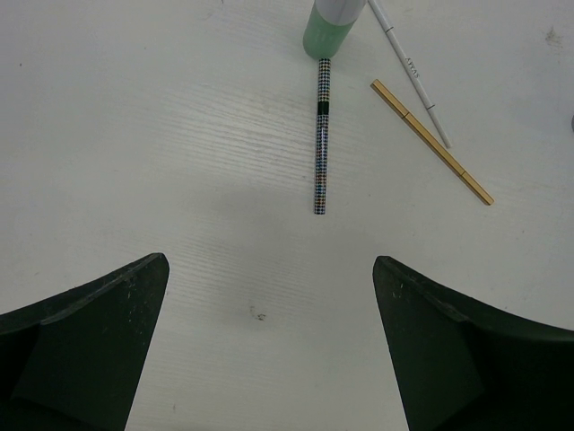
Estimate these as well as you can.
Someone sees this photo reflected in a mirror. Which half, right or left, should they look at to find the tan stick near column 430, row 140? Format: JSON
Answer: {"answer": "left"}
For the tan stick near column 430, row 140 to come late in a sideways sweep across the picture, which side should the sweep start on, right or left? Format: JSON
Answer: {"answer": "left"}
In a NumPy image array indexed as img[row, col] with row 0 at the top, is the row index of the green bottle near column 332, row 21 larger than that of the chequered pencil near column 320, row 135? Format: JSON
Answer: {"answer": "no"}
